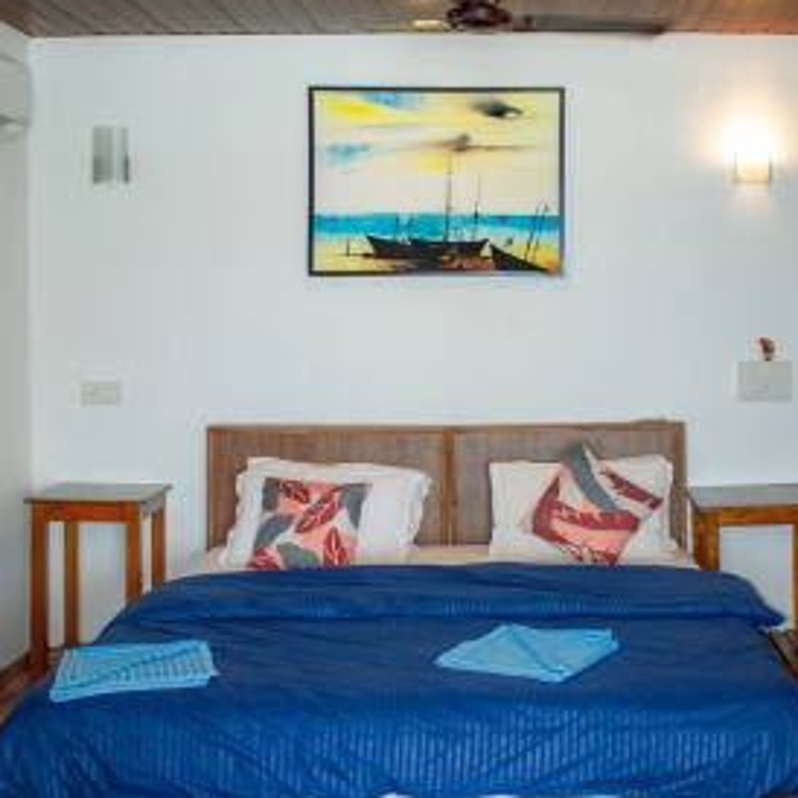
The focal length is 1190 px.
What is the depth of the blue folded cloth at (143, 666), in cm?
279.5
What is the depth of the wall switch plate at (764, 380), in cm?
460.5
